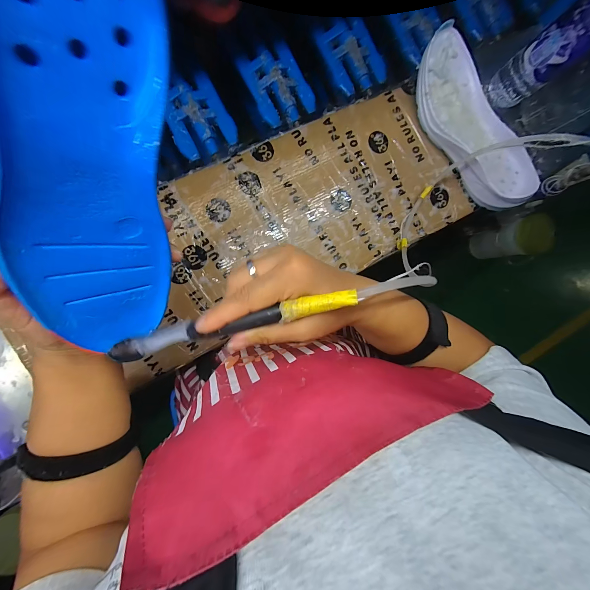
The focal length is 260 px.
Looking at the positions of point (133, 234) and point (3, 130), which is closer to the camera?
point (3, 130)

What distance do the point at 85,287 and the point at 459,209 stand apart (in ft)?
1.684

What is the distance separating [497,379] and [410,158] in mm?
354

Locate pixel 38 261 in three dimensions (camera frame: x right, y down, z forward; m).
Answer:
(-0.159, -0.021, 0.164)

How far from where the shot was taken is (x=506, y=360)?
0.248 meters

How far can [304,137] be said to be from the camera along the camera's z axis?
1.296 ft

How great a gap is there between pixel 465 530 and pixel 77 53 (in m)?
0.293

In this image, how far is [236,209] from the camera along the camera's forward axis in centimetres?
38.1

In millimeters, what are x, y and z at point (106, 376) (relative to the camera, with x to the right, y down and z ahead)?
(-166, 72, 233)

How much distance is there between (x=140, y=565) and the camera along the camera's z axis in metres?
0.125

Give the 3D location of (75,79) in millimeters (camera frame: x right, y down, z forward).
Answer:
(-111, -109, 134)

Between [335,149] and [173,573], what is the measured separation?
0.462 metres

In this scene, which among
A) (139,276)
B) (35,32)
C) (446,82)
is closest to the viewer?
(35,32)

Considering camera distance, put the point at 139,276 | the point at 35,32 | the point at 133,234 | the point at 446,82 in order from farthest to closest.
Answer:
the point at 446,82 > the point at 139,276 > the point at 133,234 > the point at 35,32

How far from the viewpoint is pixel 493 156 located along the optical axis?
42.0cm

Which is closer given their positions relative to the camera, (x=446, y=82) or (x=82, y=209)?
(x=82, y=209)

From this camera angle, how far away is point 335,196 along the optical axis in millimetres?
404

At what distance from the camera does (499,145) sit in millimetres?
370

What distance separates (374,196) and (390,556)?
1.352 feet

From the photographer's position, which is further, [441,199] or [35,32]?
[441,199]

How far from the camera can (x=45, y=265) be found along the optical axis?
16.9 centimetres

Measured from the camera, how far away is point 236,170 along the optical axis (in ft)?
1.249

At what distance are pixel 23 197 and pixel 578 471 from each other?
345mm
